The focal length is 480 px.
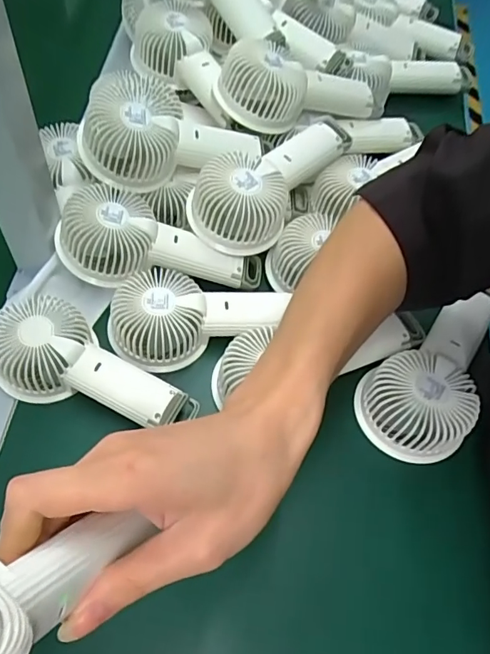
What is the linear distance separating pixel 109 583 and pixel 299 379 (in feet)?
0.438

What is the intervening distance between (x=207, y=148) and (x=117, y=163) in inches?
3.38

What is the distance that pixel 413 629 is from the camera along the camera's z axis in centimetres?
35.7

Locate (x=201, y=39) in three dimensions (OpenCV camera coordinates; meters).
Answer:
(-0.049, -0.284, 0.542)

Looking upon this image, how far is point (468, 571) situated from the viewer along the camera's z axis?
366 millimetres

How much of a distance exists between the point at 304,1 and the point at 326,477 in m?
0.498

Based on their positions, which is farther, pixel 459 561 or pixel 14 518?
pixel 459 561

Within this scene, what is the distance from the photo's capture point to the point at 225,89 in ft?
1.623

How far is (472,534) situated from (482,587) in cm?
3.9

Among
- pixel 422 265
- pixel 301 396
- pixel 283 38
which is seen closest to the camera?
pixel 301 396

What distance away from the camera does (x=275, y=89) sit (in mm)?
486

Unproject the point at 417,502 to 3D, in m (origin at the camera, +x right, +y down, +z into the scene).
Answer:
(0.137, 0.142, 0.389)

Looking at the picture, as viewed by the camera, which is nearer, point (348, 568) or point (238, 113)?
point (348, 568)

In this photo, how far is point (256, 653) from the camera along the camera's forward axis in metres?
0.350

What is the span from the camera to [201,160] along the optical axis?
1.556 ft

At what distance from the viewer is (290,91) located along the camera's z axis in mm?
494

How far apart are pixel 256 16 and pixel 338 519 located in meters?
0.508

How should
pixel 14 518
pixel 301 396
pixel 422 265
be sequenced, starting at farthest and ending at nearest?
pixel 422 265 → pixel 301 396 → pixel 14 518

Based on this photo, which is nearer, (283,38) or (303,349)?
(303,349)

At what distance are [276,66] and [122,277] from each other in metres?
0.243

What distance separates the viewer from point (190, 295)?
0.413 meters

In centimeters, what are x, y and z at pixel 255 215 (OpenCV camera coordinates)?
(0.6, -8.9, 42.8)

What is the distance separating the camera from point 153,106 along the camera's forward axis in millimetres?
459
